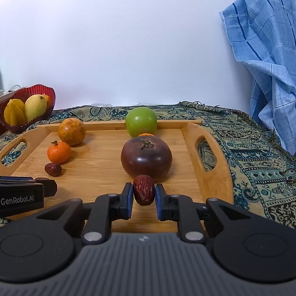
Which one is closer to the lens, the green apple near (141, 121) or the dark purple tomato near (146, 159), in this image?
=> That would be the dark purple tomato.
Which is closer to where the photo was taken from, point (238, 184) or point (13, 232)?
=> The closer one is point (13, 232).
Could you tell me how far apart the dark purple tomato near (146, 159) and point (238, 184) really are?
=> It comes to 13.6 cm.
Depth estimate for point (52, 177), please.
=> About 22.7 cm from the camera.
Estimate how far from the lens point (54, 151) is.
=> That's 24.3 cm.
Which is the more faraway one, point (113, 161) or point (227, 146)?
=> Point (227, 146), it's more distant.
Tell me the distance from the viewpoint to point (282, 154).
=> Estimated at 29.3 cm.
